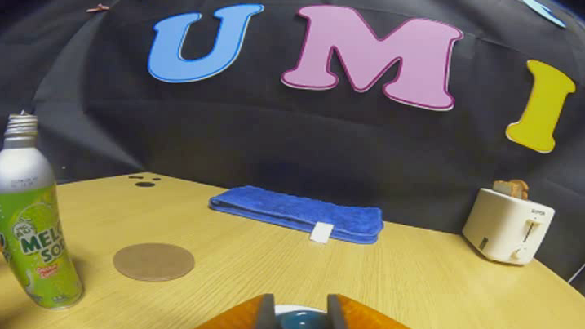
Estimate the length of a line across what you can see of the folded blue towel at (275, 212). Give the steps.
Real size ≈ 36.2 cm
Edge pixels: (209, 201), (381, 230)
Apparent size = √((381 - 209)² + (230 - 201)²) = 174 px
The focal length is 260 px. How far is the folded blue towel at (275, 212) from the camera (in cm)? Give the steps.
Distance from the camera = focal length · real size / apparent size = 260 · 36.2 / 174 = 54.1 cm
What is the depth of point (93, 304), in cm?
16.0
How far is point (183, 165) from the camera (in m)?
0.649
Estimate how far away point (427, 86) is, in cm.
45.9
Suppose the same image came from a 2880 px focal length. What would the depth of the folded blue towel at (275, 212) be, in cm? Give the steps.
Distance from the camera = focal length · real size / apparent size = 2880 · 36.2 / 174 = 599.2 cm
